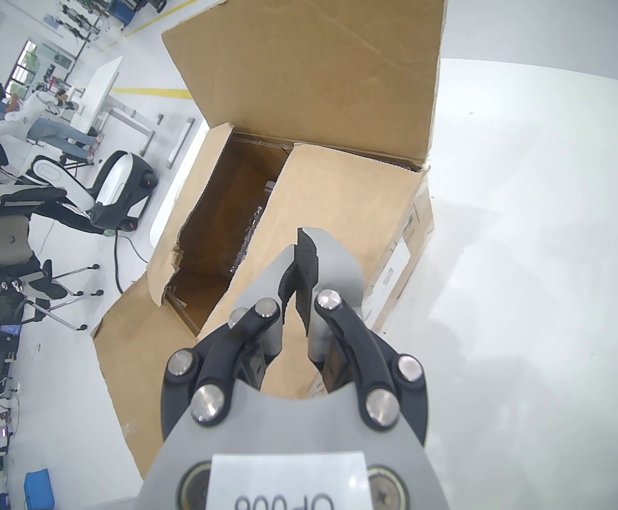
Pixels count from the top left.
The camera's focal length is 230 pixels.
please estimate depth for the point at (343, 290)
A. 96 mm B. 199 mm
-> A
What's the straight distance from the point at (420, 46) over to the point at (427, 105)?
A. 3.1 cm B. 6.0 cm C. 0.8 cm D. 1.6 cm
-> A
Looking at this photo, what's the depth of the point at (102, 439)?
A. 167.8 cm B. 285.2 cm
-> A
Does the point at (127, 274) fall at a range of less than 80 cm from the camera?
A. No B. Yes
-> A
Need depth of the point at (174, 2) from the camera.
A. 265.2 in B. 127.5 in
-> B
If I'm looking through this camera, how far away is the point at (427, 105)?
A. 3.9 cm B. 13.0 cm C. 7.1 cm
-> B
